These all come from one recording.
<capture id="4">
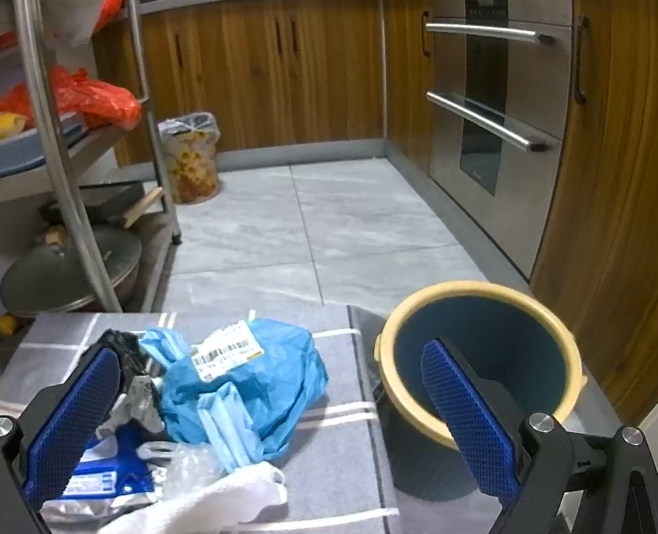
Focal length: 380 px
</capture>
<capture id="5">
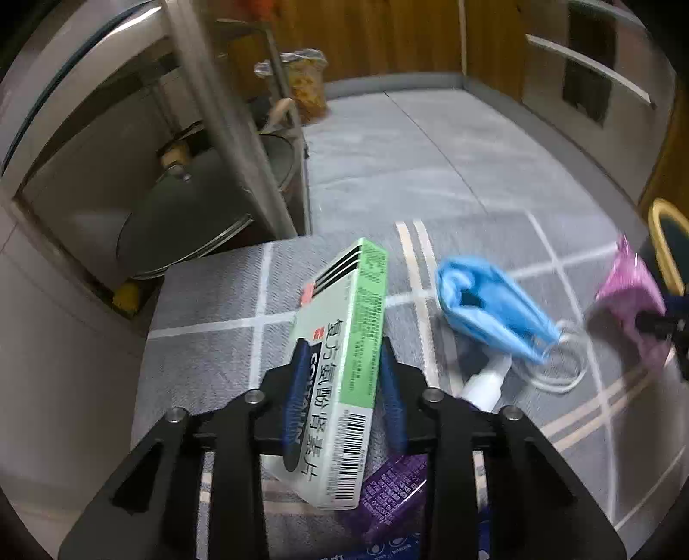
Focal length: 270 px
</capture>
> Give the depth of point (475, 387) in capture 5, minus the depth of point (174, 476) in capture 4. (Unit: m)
-0.15m
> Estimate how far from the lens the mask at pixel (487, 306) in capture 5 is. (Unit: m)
0.12m
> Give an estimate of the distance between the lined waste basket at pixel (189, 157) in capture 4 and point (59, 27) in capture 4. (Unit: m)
0.66m
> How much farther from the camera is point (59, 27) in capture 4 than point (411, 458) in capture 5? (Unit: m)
0.61m
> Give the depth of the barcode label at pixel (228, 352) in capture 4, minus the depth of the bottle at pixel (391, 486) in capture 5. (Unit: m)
0.29m
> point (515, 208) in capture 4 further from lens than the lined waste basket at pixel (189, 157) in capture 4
No
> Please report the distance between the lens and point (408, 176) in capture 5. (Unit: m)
0.63m
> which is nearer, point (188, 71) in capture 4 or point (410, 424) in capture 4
Point (410, 424) in capture 4
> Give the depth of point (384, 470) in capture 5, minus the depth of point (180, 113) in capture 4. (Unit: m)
-1.30m
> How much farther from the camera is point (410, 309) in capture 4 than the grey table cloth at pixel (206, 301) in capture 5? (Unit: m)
0.27m
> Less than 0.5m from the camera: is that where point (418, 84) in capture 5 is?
No
